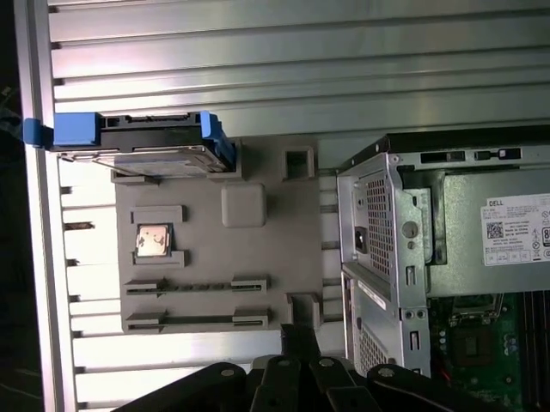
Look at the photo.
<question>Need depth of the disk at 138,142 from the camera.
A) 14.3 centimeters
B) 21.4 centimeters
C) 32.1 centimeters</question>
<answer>B</answer>
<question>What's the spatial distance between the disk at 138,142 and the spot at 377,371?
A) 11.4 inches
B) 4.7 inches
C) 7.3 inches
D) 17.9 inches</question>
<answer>C</answer>
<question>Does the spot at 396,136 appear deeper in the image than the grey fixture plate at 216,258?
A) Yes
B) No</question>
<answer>B</answer>
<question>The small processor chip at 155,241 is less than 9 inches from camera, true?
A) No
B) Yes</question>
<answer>A</answer>
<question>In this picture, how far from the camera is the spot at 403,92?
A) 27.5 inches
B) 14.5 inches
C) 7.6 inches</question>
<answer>B</answer>
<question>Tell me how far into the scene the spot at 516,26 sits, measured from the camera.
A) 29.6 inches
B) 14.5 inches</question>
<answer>B</answer>
